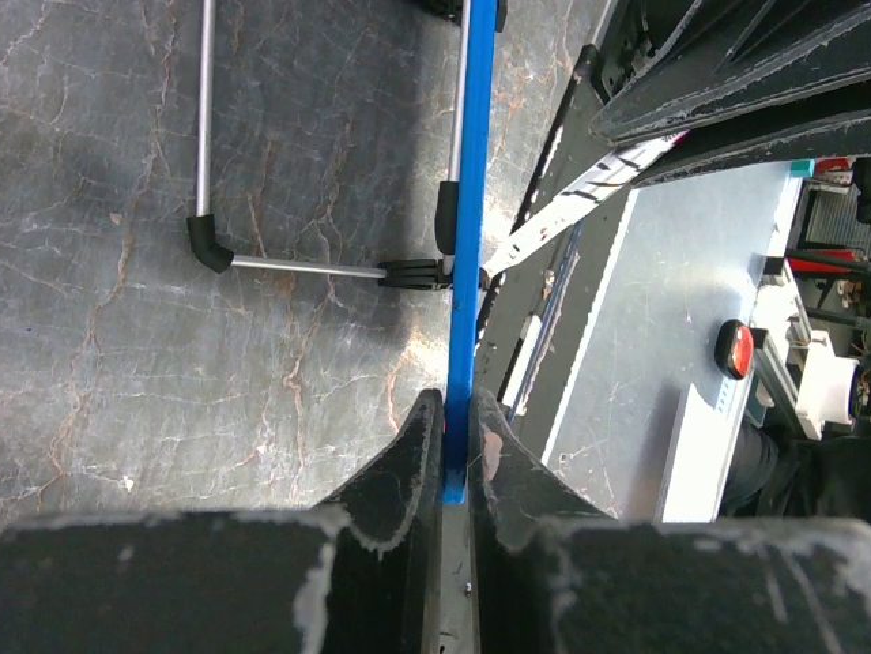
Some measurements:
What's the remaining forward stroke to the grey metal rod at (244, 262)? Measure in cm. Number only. 11.0
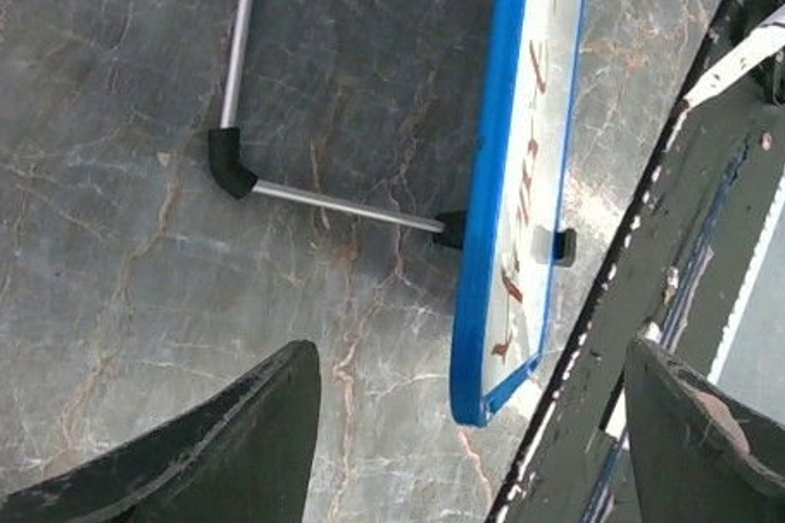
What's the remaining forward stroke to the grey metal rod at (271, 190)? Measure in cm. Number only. 11.6
